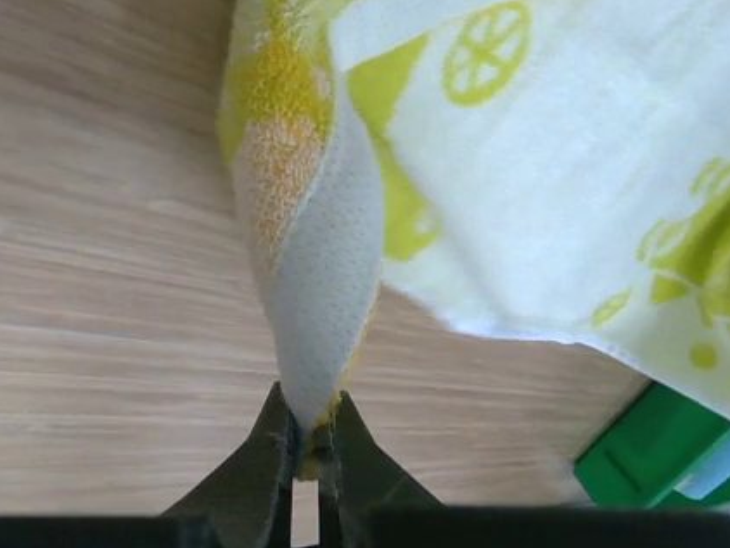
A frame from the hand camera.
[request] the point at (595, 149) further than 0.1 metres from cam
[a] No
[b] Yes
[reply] b
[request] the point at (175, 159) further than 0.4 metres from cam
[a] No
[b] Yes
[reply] a
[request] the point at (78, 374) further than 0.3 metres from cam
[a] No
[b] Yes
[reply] a
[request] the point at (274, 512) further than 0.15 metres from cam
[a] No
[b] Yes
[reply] a
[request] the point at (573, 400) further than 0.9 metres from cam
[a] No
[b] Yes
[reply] a
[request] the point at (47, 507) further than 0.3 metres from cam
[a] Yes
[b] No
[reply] b
